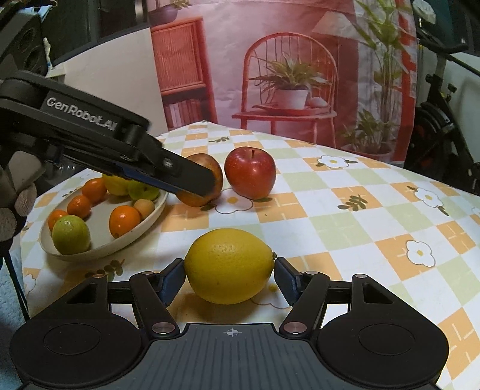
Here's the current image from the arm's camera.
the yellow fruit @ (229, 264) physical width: 5.0 centimetres
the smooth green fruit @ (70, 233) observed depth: 19.1 centimetres
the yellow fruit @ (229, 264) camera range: 11.9 centimetres
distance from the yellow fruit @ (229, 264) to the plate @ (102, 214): 24.2 centimetres
